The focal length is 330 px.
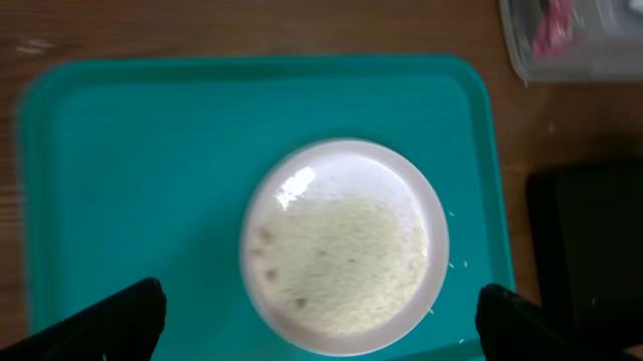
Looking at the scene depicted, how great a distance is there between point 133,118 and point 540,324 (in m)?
0.305

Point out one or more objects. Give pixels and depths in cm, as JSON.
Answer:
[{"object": "teal tray", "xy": [120, 150], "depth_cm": 27.2}]

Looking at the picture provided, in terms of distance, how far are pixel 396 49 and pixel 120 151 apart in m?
0.277

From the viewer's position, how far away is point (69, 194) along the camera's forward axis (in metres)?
0.262

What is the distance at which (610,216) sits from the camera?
1.087ft

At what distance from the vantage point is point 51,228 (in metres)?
0.251

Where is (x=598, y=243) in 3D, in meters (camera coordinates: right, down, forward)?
(0.277, 0.062, 0.324)

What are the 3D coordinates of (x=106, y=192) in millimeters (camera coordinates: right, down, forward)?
(-178, 9, 268)

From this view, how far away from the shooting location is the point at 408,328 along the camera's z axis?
29.5cm

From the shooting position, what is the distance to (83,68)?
0.846ft

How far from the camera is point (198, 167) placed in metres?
0.285

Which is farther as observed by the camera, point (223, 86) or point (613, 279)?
point (613, 279)

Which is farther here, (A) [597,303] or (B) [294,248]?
(A) [597,303]

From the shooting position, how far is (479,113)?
1.111 feet

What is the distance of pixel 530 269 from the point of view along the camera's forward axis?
34.7 centimetres

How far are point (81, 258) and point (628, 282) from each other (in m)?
0.513

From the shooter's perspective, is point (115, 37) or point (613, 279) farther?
point (613, 279)

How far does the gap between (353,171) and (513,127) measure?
19.6 cm
